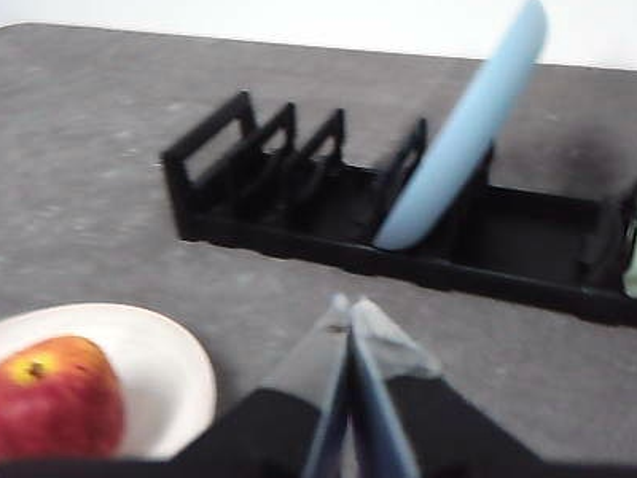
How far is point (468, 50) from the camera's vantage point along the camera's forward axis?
81.5 centimetres

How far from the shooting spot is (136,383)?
0.458m

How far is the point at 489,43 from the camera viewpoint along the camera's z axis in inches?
31.47

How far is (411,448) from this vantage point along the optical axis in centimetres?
8.4

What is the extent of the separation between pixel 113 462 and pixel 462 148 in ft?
1.166

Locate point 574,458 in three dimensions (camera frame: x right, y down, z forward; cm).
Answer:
(13.3, 11.3, 37.8)

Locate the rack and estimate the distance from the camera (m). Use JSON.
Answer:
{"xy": [308, 195], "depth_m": 0.572}

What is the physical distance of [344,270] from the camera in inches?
20.57

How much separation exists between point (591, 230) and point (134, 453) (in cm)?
34.2

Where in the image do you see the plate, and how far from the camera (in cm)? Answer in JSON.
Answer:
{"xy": [164, 376], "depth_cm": 44.9}

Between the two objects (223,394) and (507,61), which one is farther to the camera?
(223,394)

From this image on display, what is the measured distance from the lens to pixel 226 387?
0.447 meters

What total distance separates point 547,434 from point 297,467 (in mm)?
344

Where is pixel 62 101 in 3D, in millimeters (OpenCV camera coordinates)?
(-289, -157, 820)

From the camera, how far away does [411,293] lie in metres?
0.494

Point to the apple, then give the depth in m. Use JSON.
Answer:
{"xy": [50, 400], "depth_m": 0.364}

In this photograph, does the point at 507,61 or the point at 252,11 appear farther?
the point at 252,11

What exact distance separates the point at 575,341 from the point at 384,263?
0.136 m

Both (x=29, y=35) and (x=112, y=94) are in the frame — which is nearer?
(x=112, y=94)

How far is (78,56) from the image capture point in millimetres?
936
